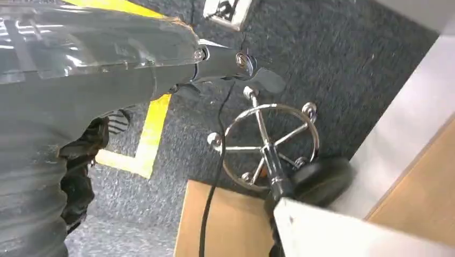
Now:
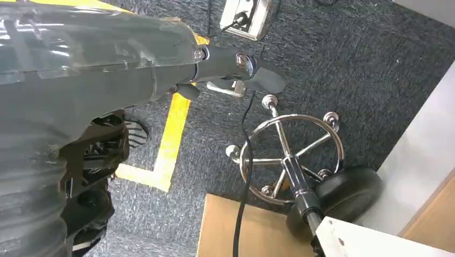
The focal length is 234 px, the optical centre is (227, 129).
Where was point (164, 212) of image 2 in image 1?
[146, 198]
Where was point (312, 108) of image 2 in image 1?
[291, 99]
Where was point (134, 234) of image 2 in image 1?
[116, 219]
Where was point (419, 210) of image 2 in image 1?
[383, 195]
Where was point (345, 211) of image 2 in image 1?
[319, 196]
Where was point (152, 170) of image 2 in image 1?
[133, 156]
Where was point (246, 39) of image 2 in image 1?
[229, 28]
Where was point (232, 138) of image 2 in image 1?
[214, 126]
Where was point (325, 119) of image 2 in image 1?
[303, 110]
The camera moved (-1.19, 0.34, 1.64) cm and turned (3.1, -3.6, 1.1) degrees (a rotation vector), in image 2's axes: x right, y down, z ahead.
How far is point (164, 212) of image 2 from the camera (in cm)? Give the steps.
In image 1: (146, 198)
Lens distortion: small
Without the rotation = (146, 198) rotated by (-3.1, 3.6, -1.1) degrees = (162, 212)
Parallax in x = 162 − 164 = -2 px, too small to triangulate
Estimated depth ≈ 91.6 cm
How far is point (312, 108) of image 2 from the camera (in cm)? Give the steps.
In image 1: (291, 99)
Lens distortion: small
Without the rotation = (291, 99) rotated by (-3.1, 3.6, -1.1) degrees = (306, 110)
Parallax in x = 306 − 312 = -6 px, too small to triangulate
Estimated depth ≈ 75.1 cm
